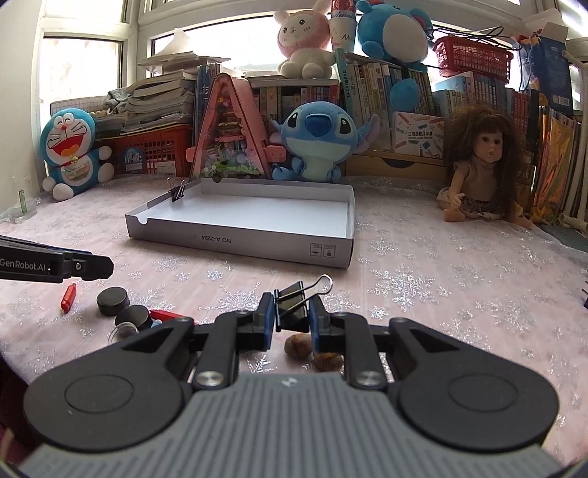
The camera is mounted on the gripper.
**What distance separates the spot at pixel [218, 236] from the camera (metres)? Leave out the unit.**
0.300

**How much distance separates the camera from the spot at pixel [156, 61] (metres)? Leave out the unit.**
0.543

**Could you work out the distance between the red cylinder at [68, 297] and the spot at pixel [77, 177] (metres)? Leave out the unit.**
0.535

**How far from the camera would you say the spot at pixel [135, 185] is (metres)? Leave out the unit.**
0.600

